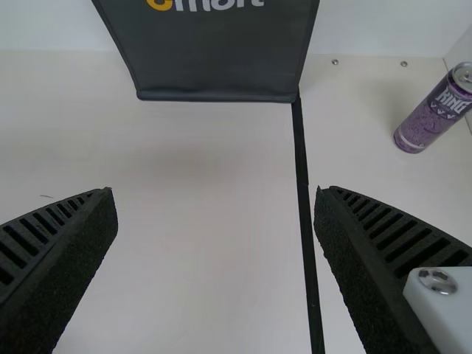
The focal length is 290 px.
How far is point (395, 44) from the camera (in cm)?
56.6
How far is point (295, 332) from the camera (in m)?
0.383
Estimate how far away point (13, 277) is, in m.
0.068
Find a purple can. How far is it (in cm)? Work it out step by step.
Position in the image: (448, 103)
Opposite edges: (426, 97), (454, 123)
Span in the image = sqrt((454 - 426)^2 + (123 - 97)^2) = 38 px
True span: about 5.3 cm
Depth = focal length * true span / span in the image = 290 * 5.3 / 38 = 40.4 cm
